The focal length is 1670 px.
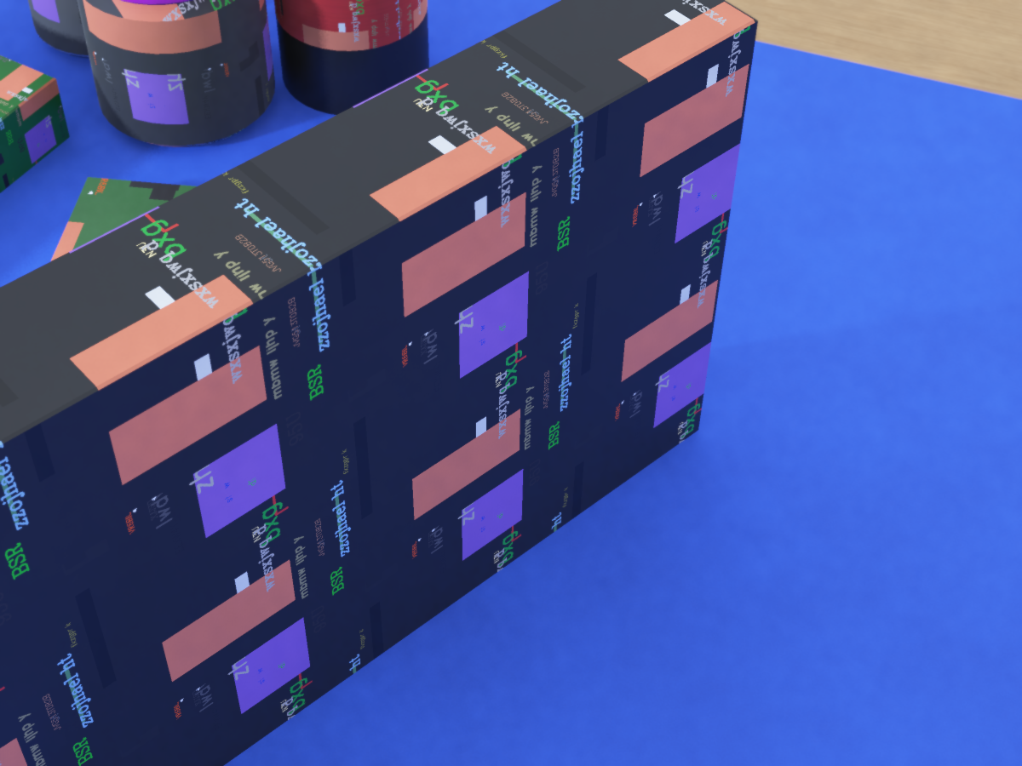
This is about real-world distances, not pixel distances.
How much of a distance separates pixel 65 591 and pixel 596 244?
206 mm

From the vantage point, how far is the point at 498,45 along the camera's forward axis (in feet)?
1.756

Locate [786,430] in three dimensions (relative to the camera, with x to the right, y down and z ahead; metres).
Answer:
(0.116, 0.020, 0.700)

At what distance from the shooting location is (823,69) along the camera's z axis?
0.869 metres

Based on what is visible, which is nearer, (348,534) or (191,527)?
(191,527)

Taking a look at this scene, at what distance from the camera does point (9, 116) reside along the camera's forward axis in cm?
77.8

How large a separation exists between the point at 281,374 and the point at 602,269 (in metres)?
0.137

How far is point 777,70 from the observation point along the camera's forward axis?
868mm

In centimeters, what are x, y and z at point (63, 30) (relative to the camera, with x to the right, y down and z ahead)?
(-22.9, -18.0, 85.2)

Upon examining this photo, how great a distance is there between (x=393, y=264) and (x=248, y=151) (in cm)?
35.2

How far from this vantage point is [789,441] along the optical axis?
69.6 centimetres

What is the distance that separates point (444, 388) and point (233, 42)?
308 millimetres

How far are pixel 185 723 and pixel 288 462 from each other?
0.354 ft

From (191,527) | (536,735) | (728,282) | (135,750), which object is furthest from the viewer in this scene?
(728,282)

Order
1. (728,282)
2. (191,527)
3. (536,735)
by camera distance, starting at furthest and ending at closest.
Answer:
(728,282) → (536,735) → (191,527)

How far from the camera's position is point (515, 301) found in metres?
0.545

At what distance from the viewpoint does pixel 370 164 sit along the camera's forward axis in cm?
49.5

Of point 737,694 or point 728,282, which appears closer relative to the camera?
point 737,694

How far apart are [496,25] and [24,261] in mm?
285

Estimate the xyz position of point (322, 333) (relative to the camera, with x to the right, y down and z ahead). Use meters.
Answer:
(-0.055, -0.014, 0.484)

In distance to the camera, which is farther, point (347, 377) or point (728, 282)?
point (728, 282)

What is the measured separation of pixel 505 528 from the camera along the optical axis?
0.631m

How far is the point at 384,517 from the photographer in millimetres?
567
